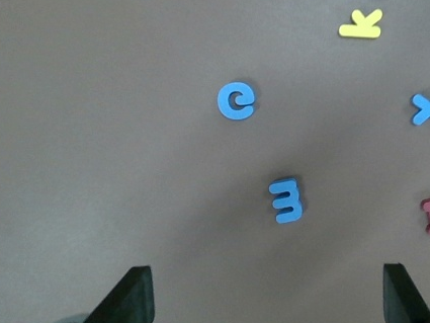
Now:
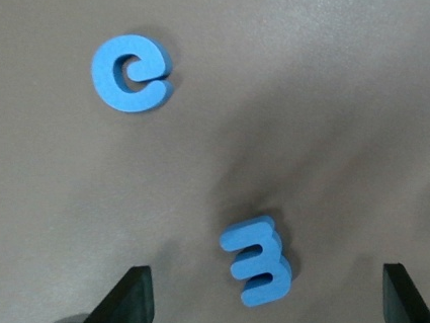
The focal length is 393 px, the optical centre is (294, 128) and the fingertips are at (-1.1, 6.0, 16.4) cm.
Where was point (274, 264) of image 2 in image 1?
[295, 202]
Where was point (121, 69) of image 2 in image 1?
[232, 98]
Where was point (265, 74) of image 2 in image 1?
[302, 108]
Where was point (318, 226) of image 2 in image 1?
[318, 186]
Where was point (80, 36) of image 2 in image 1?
[213, 79]
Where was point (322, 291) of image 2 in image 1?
[316, 220]
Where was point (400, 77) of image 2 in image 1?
[367, 117]
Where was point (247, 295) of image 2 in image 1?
[279, 217]
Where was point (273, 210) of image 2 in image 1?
[297, 175]
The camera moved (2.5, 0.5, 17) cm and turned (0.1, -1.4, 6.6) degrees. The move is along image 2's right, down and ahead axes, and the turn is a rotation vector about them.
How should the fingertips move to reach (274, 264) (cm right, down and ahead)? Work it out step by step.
In image 1: (295, 202)
Lens distortion: small
Without the rotation = (295, 202) rotated by (-0.1, 1.4, -6.6) degrees = (313, 202)
Disparity in y = 202 - 264 = -62 px
Pixels from centre = 202 - 128 = 74 px
Depth = (focal length * move down - pixels from centre * move ahead) / disparity = (393 * 0.5 - 74 * 17) / (-62) = (196.5 - 1258) / (-62) = -1061.5 / (-62) = 17.1 cm
Right of the camera = (x - centre x) * depth / focal length = (274 - 294) * 17.1 / 393 = -0.9 cm
Down from the camera = (y - centre y) * depth / focal length = (264 - 128) * 17.1 / 393 = 5.9 cm
Offset = (right, down, depth) - fingertips = (-0.9, 5.9, 17.1) - (-1.1, 6.0, 16.4) = (0.2, -0.1, 0.7) cm
If I closed now, would that point be between the fingertips? maybe
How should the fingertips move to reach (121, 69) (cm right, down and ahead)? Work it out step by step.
In image 1: (232, 98)
Lens distortion: small
Without the rotation = (232, 98) rotated by (-0.1, 1.4, -6.6) degrees = (239, 106)
Disparity in x = 239 - 121 = 118 px
Pixels from centre = 239 - 294 = -55 px
Depth = (focal length * move right - pixels from centre * move ahead) / disparity = (393 * 2.5 - (-55) * 17) / 118 = (982.5 - (-935)) / 118 = 1917.5 / 118 = 16.2 cm
Right of the camera = (x - centre x) * depth / focal length = (121 - 294) * 16.2 / 393 = -7.1 cm
Down from the camera = (y - centre y) * depth / focal length = (69 - 128) * 16.2 / 393 = -2.4 cm
Offset = (right, down, depth) - fingertips = (-7.1, -2.4, 16.2) - (-1.1, 6.0, 16.4) = (-6.0, -8.4, -0.2) cm
If I closed now, would that point be between the fingertips? no
